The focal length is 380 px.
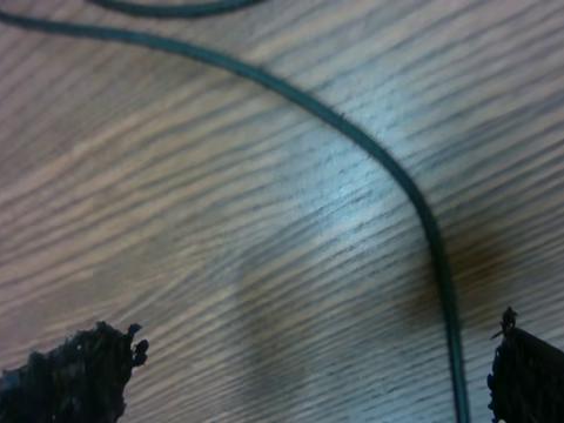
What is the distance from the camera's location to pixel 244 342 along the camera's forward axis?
0.510ft

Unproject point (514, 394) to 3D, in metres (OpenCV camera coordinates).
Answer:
(0.054, 0.043, 0.084)

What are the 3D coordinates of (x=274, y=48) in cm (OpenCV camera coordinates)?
(-0.3, -6.3, 14.8)

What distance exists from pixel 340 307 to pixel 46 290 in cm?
13.9

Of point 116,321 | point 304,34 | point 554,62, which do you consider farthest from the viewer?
point 116,321

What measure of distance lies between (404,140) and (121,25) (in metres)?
0.13

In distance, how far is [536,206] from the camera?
12.0cm

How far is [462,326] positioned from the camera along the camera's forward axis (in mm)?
129

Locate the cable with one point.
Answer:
(414, 201)

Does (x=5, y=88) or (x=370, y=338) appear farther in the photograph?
(x=5, y=88)

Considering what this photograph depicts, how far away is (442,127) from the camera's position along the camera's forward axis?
129 millimetres

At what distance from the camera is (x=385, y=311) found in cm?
13.7

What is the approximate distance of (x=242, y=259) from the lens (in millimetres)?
155

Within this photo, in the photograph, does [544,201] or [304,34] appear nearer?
[544,201]

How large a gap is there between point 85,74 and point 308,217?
0.394ft

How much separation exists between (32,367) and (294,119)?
109 millimetres

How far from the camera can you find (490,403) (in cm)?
12.6

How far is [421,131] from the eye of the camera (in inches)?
5.18
